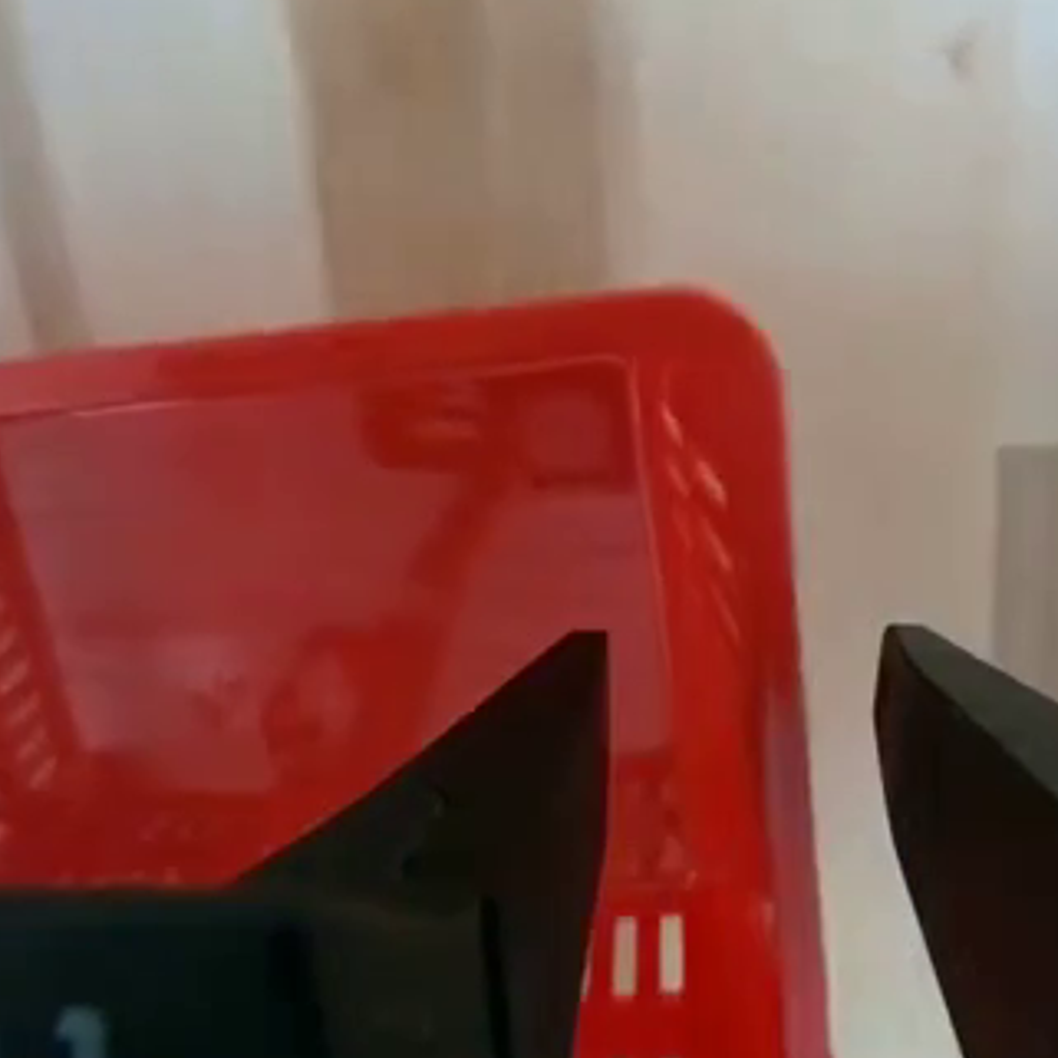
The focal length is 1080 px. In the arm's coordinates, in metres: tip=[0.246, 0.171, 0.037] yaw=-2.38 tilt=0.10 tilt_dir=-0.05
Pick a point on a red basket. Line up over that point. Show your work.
Red basket: pixel (34, 617)
Spot straight below the gripper: (746, 539)
Offset right in the image ≈ -0.106 m
Offset up in the image ≈ -0.013 m
Image right, in the arm's axes = (cos(yaw), sin(yaw)) = (cos(-2.38), sin(-2.38)) = (-0.724, -0.690)
Image up, in the arm's axes = (-sin(yaw), cos(yaw)) = (0.690, -0.724)
Move = offset right * image right + offset up * image up = -0.106 * (-0.724, -0.690) + (-0.013) * (0.690, -0.724) = (0.068, 0.083) m
Target = tip + move = (0.246, 0.171) + (0.068, 0.083) = (0.314, 0.254) m
Length of the move = sqrt(0.068^2 + 0.083^2) = 0.107 m
Lined up already (within 0.02 m)? 0.107 >= 0.02, so no
